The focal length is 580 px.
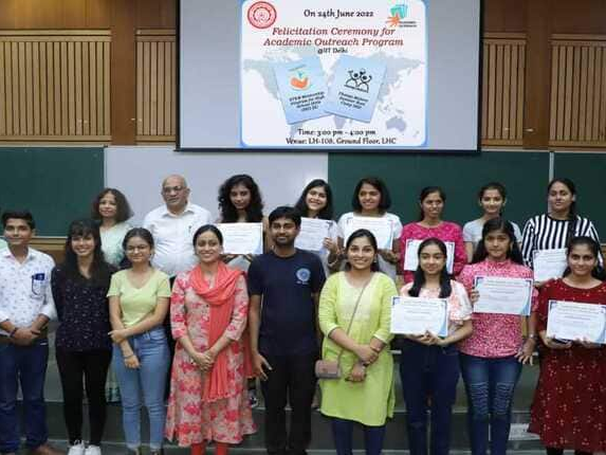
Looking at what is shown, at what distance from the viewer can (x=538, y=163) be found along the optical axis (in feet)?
20.6

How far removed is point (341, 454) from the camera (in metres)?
3.44

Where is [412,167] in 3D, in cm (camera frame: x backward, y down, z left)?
(-620, -63, -117)

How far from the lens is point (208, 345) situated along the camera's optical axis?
3492 mm

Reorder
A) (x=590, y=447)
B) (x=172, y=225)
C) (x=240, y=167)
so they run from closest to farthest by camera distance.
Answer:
(x=590, y=447) → (x=172, y=225) → (x=240, y=167)

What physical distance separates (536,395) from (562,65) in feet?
13.7

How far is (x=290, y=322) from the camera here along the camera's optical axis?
11.3 feet

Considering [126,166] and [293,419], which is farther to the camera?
[126,166]

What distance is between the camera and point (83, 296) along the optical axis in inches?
141

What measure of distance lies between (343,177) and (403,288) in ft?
9.79

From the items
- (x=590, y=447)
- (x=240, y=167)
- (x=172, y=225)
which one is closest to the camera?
(x=590, y=447)

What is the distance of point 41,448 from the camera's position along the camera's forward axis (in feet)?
12.5

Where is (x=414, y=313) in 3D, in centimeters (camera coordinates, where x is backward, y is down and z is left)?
(-320, 47, -61)

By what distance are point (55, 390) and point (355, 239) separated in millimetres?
2778

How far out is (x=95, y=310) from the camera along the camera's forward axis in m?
3.59

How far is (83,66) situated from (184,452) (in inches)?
171

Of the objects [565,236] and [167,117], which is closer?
[565,236]

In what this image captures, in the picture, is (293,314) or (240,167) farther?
(240,167)

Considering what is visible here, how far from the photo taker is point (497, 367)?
11.0ft

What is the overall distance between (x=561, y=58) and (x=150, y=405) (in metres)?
5.41

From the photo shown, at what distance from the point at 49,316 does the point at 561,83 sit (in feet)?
18.1

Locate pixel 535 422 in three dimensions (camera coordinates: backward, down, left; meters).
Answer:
(-3.43, 1.14, -1.36)

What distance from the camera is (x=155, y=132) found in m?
6.36
